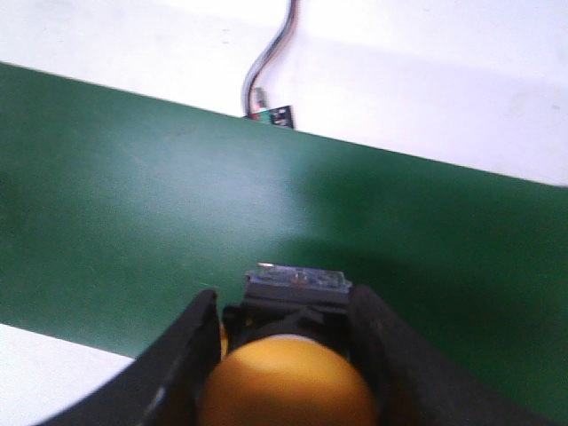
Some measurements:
### Check whether the distance from the camera to the spot at pixel [294, 259] exceeds 20 centimeters. Reply YES or NO.
YES

### Hey, which is nearer the camera, the spot at pixel [395, 96] or the spot at pixel [116, 165]?
The spot at pixel [116, 165]

### What is the depth value of the spot at pixel [34, 28]?
32.2 centimeters

### For this image, determine the depth of the spot at pixel [139, 50].
31.6 centimeters

